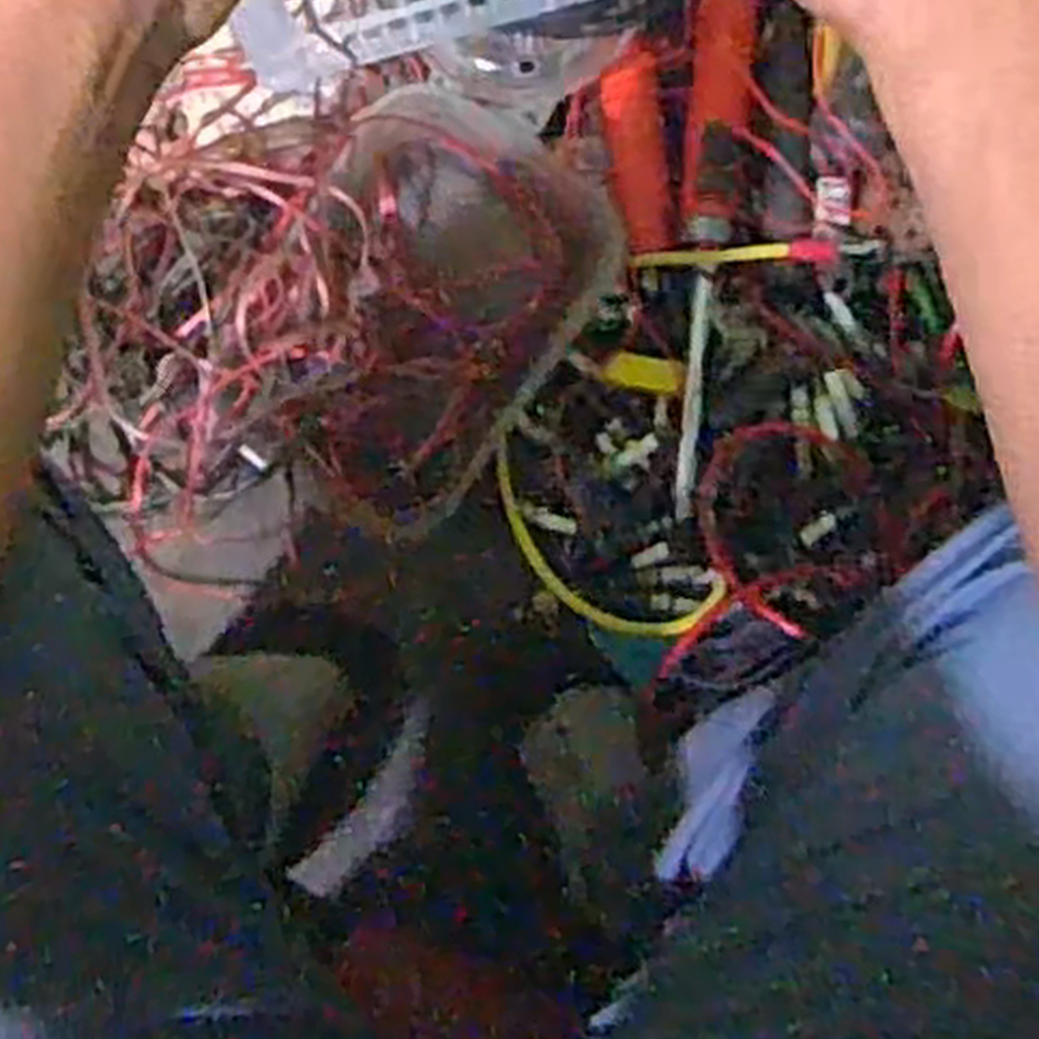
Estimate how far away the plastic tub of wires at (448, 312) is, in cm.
81.8
